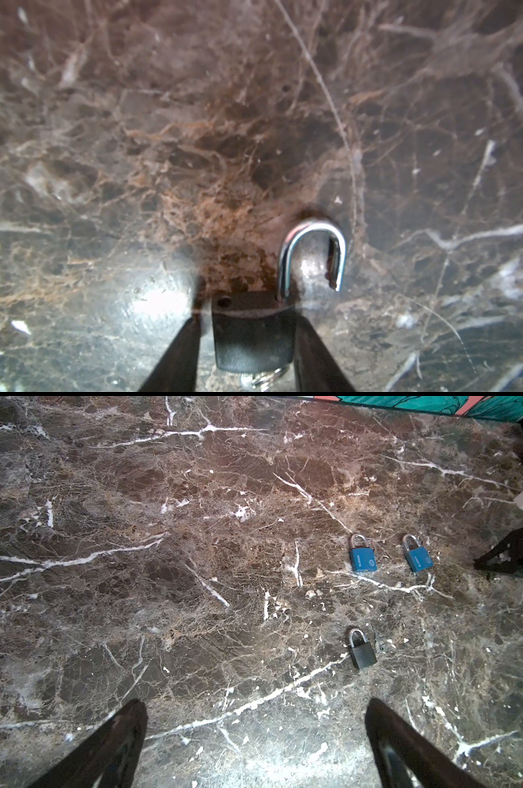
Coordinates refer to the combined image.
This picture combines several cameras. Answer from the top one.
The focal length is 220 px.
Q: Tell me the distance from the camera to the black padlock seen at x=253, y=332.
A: 0.080 metres.
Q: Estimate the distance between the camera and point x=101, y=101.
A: 0.067 metres.
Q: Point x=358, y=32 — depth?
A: 0.069 metres.
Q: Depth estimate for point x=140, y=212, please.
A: 0.077 metres.
